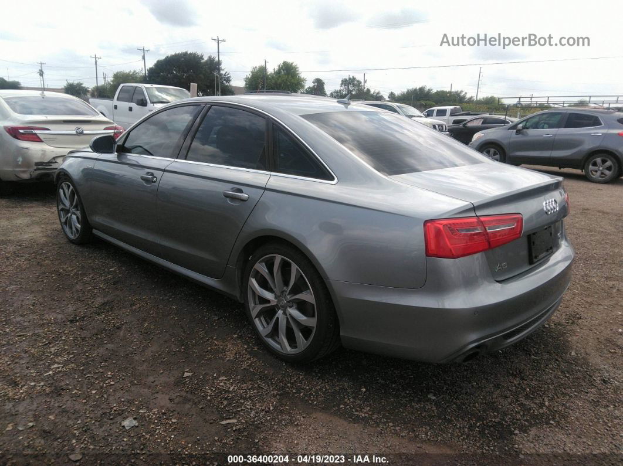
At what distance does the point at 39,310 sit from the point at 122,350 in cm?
95

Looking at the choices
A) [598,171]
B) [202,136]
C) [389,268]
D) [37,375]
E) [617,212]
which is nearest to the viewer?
[389,268]

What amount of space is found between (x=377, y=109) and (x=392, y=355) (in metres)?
1.97

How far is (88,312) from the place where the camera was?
135 inches

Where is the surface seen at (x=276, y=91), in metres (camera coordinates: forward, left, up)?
(4.10, 0.30, 1.23)

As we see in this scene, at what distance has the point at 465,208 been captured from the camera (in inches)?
85.6

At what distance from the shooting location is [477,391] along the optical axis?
8.48ft

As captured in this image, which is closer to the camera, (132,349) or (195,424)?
(195,424)

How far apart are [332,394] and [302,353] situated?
27 cm

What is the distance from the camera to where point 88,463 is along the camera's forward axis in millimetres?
2033

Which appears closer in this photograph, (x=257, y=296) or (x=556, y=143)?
(x=257, y=296)

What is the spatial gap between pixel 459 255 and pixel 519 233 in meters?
0.44

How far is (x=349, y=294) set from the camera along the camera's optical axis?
2.36 m

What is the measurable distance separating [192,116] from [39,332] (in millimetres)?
1837

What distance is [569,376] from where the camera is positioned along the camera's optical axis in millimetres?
2699

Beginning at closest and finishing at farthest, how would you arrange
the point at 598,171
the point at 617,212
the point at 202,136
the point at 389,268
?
1. the point at 389,268
2. the point at 202,136
3. the point at 617,212
4. the point at 598,171

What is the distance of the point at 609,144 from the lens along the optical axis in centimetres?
978

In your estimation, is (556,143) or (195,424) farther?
(556,143)

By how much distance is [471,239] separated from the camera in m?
2.15

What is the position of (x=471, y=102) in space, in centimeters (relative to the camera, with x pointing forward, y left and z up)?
(7850, -2671, 2186)

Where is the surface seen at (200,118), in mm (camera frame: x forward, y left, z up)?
(3477, 823, 851)

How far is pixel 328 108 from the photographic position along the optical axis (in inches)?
129

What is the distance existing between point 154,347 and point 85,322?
65 cm
